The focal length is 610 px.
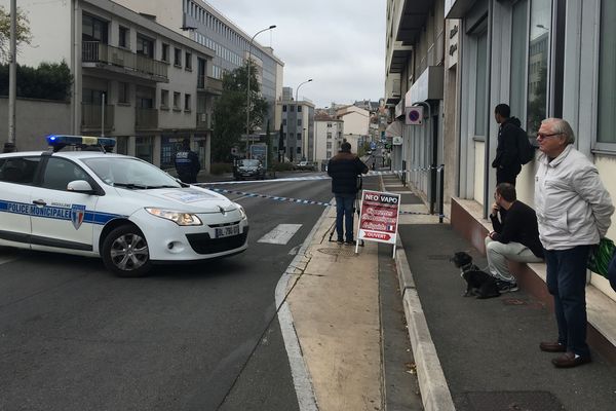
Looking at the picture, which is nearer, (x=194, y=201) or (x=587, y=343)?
(x=587, y=343)

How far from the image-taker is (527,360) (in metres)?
4.65

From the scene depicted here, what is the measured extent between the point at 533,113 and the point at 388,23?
54938 millimetres

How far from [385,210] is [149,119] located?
3066cm

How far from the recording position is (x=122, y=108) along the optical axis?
34.8 metres

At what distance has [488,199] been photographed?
9367 millimetres

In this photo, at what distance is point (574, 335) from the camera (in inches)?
172

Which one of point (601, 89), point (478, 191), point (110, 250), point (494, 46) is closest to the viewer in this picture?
point (601, 89)

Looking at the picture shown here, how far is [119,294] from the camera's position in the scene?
686 centimetres

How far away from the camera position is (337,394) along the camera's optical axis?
172 inches

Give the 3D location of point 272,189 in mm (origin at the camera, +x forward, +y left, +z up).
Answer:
(27672, 1606, 721)

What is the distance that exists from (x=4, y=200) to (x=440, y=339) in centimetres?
625

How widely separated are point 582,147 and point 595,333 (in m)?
1.92

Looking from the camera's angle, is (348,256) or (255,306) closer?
(255,306)

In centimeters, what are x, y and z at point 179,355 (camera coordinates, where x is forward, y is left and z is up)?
(498, 105, -122)

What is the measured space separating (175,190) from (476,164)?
582 centimetres

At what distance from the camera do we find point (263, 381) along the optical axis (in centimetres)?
449

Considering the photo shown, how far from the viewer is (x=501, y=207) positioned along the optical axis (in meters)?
6.41

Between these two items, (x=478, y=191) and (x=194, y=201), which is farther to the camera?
(x=478, y=191)

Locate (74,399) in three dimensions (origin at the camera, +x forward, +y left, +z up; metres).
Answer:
(4.08, 1.56, -1.29)

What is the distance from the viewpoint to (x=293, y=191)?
27.4 metres

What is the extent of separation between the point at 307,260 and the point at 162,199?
264 centimetres

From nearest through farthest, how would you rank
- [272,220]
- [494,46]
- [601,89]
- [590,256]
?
1. [590,256]
2. [601,89]
3. [494,46]
4. [272,220]
